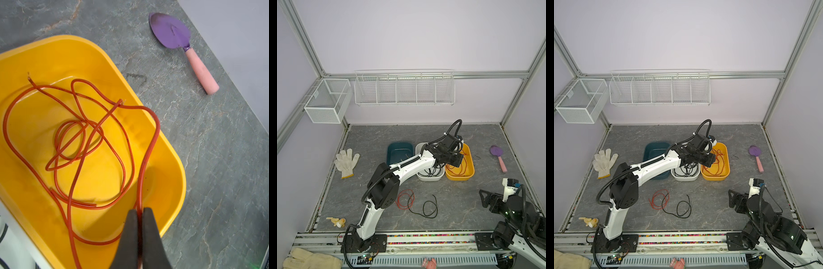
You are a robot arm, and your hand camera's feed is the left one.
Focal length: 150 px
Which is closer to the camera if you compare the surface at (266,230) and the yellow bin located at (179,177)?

yellow bin located at (179,177)

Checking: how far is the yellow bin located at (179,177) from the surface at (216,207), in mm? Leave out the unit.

147

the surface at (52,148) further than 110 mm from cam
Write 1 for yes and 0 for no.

1

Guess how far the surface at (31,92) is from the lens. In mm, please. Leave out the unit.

206

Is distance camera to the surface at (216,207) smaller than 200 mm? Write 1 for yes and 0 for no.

0

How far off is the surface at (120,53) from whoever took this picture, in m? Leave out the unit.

0.279

